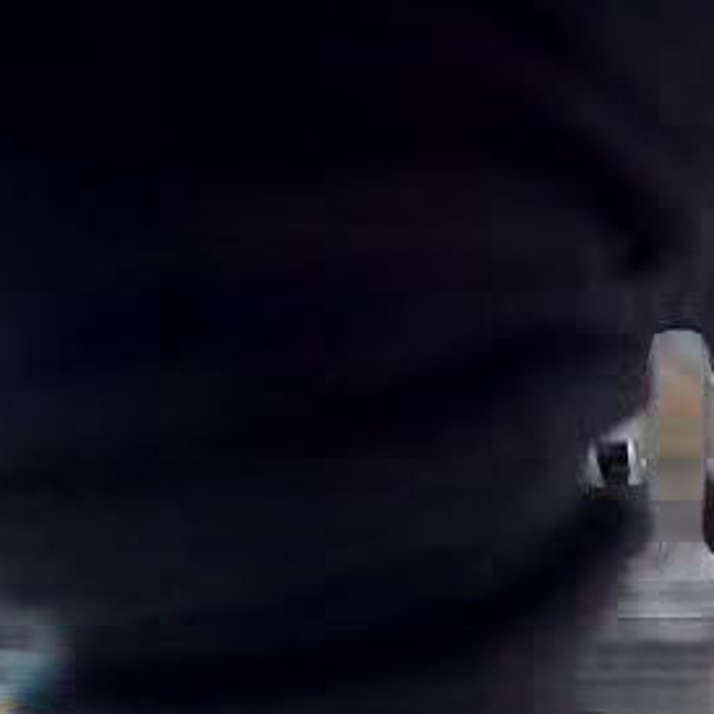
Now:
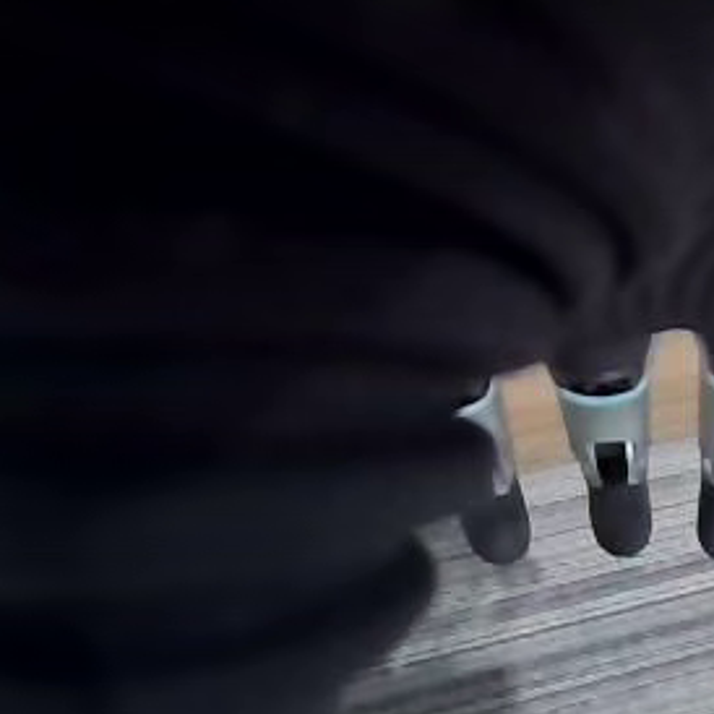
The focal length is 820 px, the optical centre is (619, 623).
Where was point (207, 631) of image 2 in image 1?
on the gripper
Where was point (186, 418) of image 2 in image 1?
on the gripper
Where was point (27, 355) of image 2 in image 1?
on the gripper
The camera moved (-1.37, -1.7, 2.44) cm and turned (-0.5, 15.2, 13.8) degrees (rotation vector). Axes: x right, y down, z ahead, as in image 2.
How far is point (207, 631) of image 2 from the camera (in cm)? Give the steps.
In image 1: it moves with the camera, so can't triangulate
Depth by eye ≈ 6.4 cm
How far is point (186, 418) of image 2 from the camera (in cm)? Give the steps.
In image 1: it moves with the camera, so can't triangulate
Depth by eye ≈ 5.7 cm
